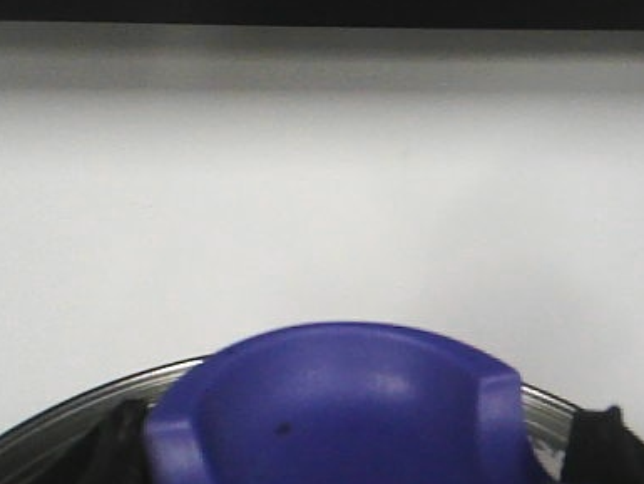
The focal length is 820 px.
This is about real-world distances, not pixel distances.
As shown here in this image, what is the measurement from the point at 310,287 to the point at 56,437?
0.733 ft

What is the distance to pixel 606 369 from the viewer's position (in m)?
0.469

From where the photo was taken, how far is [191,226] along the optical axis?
41.3cm

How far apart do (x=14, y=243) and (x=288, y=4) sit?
197mm

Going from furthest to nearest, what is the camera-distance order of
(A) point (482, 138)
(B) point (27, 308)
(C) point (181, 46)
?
1. (B) point (27, 308)
2. (A) point (482, 138)
3. (C) point (181, 46)

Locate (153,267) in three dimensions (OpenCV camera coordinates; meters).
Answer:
(-0.085, 0.013, 0.421)

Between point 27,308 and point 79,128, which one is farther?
point 27,308

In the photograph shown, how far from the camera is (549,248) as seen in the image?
43.1cm

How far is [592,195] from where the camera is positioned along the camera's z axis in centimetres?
41.8

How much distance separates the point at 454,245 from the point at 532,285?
52 millimetres

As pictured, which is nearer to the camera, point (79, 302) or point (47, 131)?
point (47, 131)

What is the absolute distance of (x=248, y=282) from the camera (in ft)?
1.409

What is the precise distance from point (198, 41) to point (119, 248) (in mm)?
112

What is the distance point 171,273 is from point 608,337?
0.797 feet

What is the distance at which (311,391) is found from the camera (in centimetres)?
12.0

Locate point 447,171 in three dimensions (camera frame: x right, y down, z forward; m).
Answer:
(0.063, -0.035, 0.408)

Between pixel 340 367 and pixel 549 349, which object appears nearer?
pixel 340 367

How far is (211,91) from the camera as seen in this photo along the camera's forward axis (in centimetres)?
38.1

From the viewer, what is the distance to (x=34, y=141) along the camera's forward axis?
387 millimetres

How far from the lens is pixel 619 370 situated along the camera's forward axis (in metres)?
0.470

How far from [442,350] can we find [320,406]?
0.019 metres

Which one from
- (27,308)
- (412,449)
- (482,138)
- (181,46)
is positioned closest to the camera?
(412,449)

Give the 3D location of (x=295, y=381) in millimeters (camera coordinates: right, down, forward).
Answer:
(-4, 20, 120)
